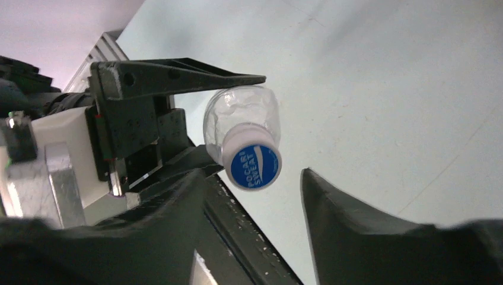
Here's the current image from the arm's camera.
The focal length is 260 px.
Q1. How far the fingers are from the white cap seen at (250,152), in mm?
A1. 25 mm

